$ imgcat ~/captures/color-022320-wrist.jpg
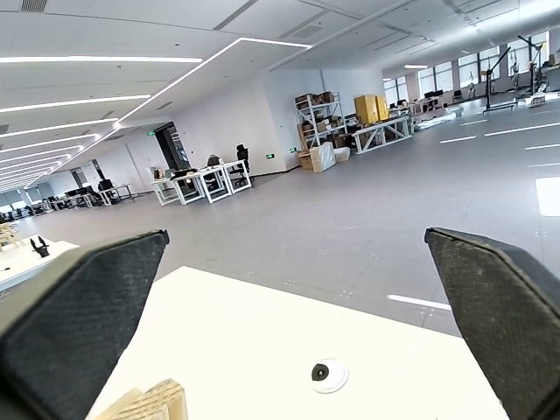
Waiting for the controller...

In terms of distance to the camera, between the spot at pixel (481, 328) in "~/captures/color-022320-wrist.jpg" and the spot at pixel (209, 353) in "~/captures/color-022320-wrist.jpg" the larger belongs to the spot at pixel (209, 353) in "~/captures/color-022320-wrist.jpg".
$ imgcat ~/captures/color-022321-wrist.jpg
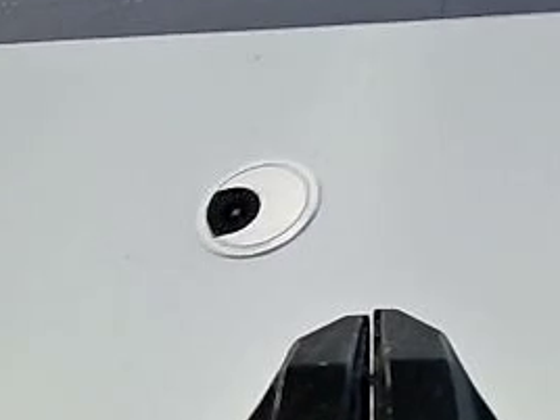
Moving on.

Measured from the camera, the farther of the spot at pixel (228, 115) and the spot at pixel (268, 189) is the spot at pixel (228, 115).
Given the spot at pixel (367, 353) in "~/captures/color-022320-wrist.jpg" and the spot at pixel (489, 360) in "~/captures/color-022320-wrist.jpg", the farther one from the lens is the spot at pixel (367, 353) in "~/captures/color-022320-wrist.jpg".
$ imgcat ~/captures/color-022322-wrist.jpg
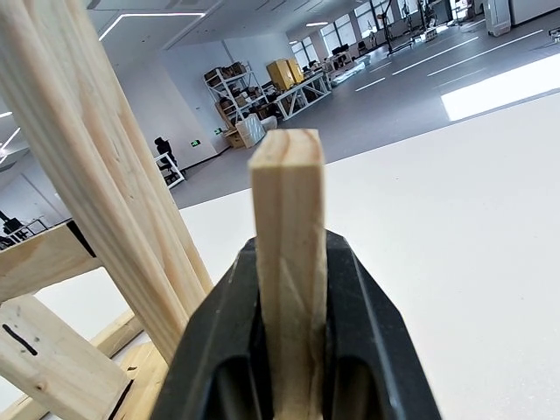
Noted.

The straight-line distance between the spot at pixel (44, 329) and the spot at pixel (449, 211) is 30.5 centimetres.
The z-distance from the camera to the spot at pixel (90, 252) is 11.6 centimetres.
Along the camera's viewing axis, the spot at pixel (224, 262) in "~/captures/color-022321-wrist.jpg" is 28.7 centimetres out.
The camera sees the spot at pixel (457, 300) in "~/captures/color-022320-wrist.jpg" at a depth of 7.9 centimetres.
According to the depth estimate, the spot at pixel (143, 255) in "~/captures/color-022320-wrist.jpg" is 8.2 centimetres from the camera.
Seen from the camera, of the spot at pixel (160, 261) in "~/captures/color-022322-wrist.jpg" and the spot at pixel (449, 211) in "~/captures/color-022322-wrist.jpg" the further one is the spot at pixel (449, 211) in "~/captures/color-022322-wrist.jpg".
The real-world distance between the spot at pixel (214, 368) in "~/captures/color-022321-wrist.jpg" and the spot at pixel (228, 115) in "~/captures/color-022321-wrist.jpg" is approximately 15.3 centimetres.
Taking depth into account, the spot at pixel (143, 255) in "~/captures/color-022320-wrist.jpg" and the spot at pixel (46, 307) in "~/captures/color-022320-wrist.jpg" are 3.1 centimetres apart.
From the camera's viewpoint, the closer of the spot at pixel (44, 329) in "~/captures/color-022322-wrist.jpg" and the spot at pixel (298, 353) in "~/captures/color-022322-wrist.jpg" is the spot at pixel (298, 353) in "~/captures/color-022322-wrist.jpg".
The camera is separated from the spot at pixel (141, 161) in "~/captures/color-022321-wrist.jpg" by 35.2 centimetres.
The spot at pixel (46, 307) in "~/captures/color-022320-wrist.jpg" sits 5.1 centimetres from the camera.
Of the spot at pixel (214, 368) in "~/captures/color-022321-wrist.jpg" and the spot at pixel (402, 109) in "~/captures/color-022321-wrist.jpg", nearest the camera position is the spot at pixel (214, 368) in "~/captures/color-022321-wrist.jpg".
